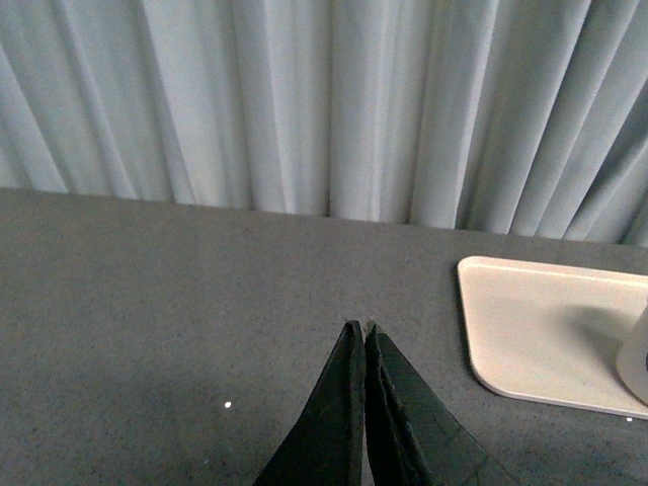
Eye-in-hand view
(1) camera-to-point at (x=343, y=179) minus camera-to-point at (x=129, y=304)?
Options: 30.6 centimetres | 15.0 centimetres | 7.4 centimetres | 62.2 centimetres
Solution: 15.0 centimetres
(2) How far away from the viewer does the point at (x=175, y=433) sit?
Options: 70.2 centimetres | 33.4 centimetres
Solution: 33.4 centimetres
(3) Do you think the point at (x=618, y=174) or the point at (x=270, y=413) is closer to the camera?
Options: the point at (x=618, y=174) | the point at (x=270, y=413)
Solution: the point at (x=270, y=413)
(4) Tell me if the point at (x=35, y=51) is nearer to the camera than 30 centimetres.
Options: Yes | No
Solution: No
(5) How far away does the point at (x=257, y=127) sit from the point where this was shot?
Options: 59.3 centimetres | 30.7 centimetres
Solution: 59.3 centimetres
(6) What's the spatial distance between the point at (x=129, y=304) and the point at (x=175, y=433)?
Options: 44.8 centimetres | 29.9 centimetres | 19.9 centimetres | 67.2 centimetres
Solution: 19.9 centimetres
